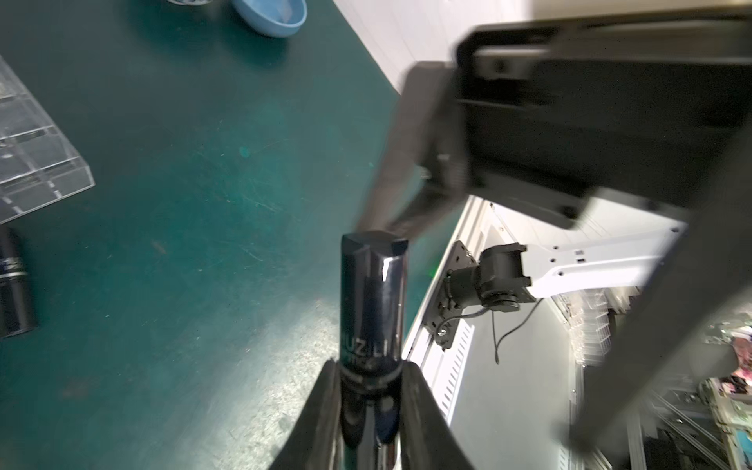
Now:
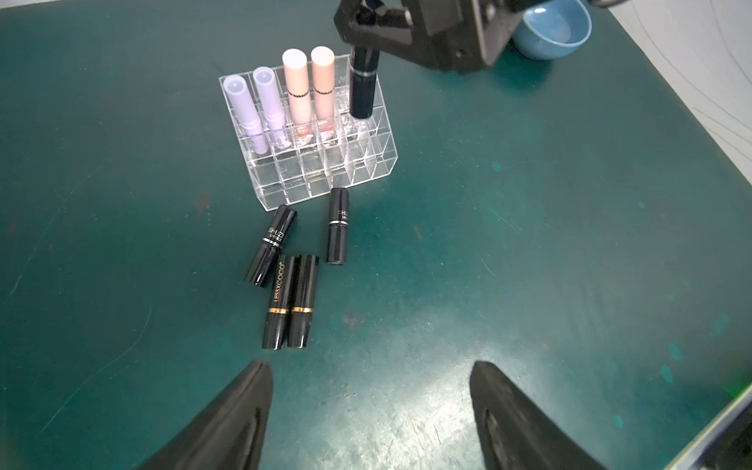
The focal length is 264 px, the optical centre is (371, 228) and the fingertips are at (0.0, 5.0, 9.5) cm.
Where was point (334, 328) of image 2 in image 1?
[46, 413]
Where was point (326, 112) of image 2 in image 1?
out of view
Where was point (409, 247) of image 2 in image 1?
[150, 267]
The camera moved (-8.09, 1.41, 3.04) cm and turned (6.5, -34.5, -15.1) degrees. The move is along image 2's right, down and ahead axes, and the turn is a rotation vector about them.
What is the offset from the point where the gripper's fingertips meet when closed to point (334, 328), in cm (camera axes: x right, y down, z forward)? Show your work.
Match in image 1: (46, 413)
Lens distortion: small
Without the rotation = (46, 413) rotated by (-6.5, 34.5, 15.1) degrees = (261, 332)
Disparity in x = 261 - 334 = -73 px
Pixels from centre = 261 - 371 = -110 px
Depth = (focal length × move right - pixels from centre × move ahead) / disparity = (264 × (-8.09) - (-110) × 3.04) / (-73) = (-2135.76 - (-334.4)) / (-73) = -1801.36 / (-73) = 24.7 cm
Right of the camera ≈ -3.5 cm
Down from the camera ≈ 8.8 cm
From the fingertips = (right, down, depth) - fingertips = (-3.5, 8.8, 24.7) - (0.0, 5.0, 9.5) = (-3.5, 3.8, 15.2) cm
If I closed now, would that point be between the fingertips? no
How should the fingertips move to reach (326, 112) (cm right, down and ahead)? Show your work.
Match in image 1: out of view, so can't triangulate
Depth by eye ≈ 22.0 cm
Right of the camera ≈ -3.8 cm
Down from the camera ≈ -9.0 cm
From the fingertips = (right, down, depth) - fingertips = (-3.8, -9.0, 22.0) - (0.0, 5.0, 9.5) = (-3.8, -14.0, 12.5) cm
If I closed now, would that point be between the fingertips? no
